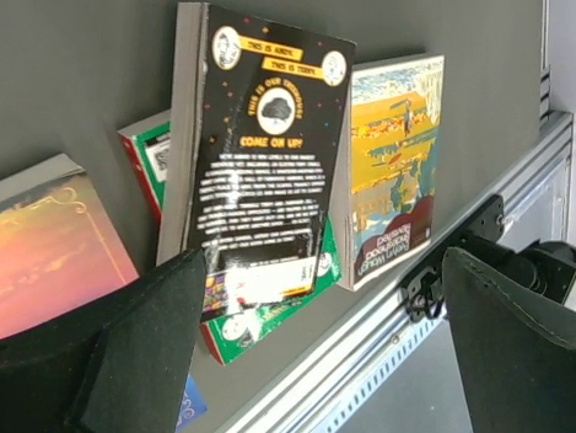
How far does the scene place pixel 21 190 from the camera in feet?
0.813

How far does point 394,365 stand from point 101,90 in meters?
0.463

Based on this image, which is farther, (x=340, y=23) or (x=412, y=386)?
(x=412, y=386)

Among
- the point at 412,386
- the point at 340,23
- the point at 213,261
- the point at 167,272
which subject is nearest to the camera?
the point at 167,272

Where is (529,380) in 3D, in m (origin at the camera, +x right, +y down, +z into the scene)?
(0.043, 0.029, 0.083)

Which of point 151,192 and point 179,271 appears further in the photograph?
point 151,192

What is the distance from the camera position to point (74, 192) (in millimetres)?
260

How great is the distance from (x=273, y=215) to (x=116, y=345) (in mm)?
250

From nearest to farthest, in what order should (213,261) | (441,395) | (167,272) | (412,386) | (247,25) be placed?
(167,272)
(247,25)
(213,261)
(412,386)
(441,395)

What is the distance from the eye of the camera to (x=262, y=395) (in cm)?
45.0

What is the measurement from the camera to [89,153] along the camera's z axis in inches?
11.23

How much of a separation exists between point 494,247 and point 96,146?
17.22 inches

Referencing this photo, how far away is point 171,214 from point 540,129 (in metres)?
0.580

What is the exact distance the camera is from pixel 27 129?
0.858 ft

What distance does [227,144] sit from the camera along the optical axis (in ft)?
0.972

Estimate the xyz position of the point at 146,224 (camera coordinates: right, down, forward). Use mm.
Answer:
(-92, 5, 321)

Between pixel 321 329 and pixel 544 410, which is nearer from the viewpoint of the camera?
pixel 544 410

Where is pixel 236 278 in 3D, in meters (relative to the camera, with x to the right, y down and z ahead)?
(-0.035, 0.043, 0.336)

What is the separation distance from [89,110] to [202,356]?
0.209 meters

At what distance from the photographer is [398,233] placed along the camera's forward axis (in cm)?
46.5

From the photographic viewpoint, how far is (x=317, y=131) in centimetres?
34.0

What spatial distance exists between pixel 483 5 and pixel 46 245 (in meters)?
0.457

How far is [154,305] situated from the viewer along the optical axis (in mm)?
108
